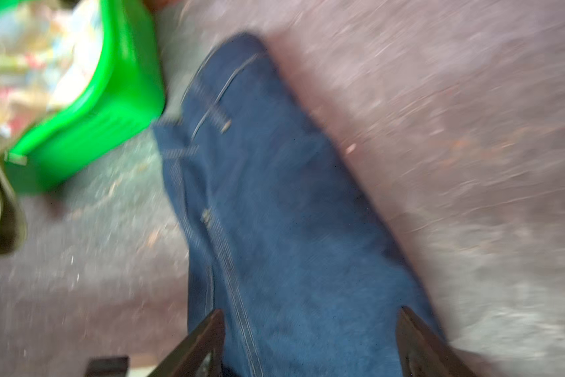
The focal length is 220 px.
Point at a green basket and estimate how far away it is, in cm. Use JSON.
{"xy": [122, 100], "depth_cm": 26.0}
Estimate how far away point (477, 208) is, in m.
0.188
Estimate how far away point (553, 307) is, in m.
0.164
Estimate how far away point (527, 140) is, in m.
0.186
